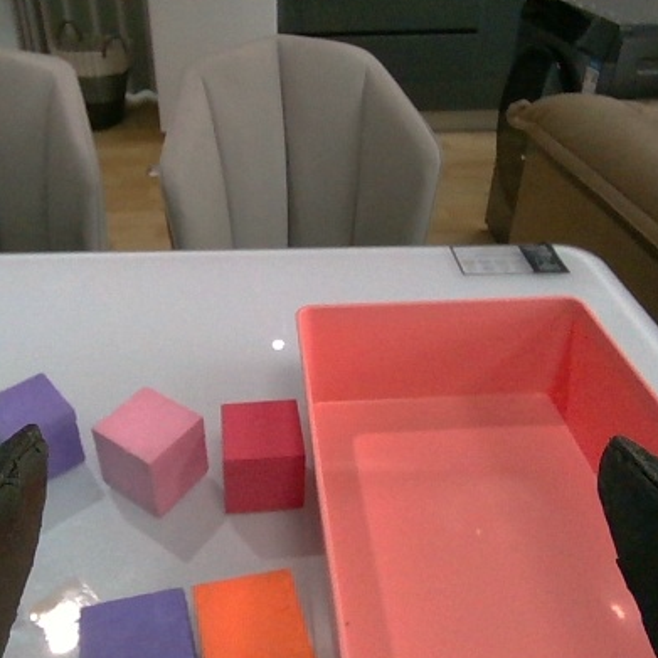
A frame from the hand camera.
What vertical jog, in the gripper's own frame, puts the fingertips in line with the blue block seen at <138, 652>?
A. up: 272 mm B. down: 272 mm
B.
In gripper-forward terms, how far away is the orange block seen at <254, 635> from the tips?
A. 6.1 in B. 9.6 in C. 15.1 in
A.
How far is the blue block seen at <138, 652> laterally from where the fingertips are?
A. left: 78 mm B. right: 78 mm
A.
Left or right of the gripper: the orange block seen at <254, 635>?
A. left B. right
A.
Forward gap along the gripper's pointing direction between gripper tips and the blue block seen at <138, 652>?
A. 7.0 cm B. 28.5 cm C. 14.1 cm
C.
